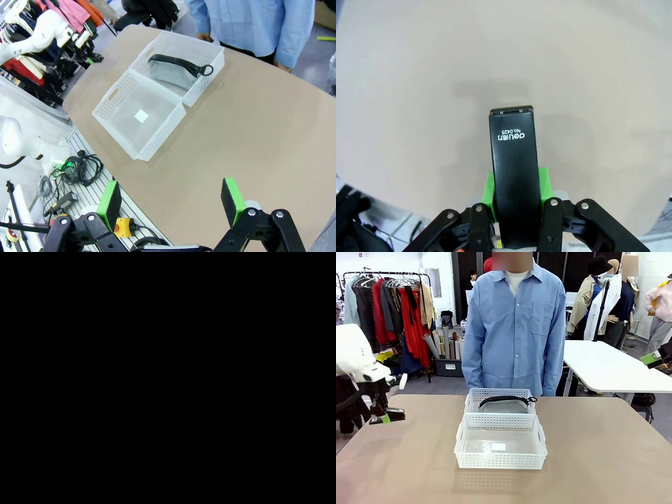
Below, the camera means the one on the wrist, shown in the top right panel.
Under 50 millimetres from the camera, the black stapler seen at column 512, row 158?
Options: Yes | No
No
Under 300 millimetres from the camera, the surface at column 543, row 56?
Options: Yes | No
Yes
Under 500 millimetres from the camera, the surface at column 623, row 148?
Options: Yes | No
Yes
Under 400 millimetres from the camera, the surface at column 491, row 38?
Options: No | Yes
Yes
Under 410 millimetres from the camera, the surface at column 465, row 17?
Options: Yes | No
Yes
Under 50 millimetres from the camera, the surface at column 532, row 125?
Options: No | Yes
No
